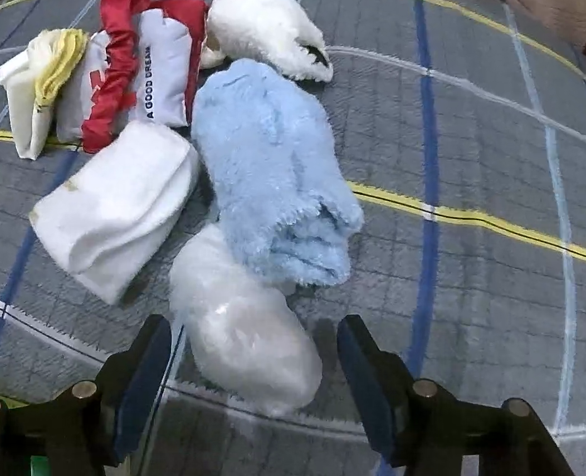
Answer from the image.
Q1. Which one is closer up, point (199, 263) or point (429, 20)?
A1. point (199, 263)

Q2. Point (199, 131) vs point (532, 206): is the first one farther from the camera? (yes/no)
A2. No.

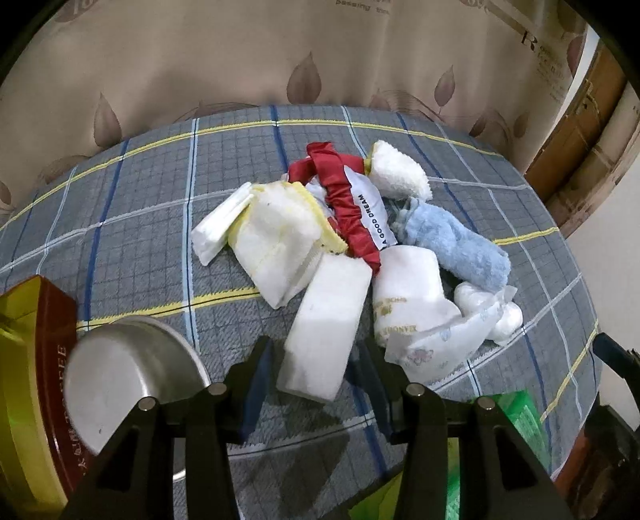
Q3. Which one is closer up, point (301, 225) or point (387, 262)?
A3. point (301, 225)

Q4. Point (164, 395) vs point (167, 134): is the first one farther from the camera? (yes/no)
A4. No.

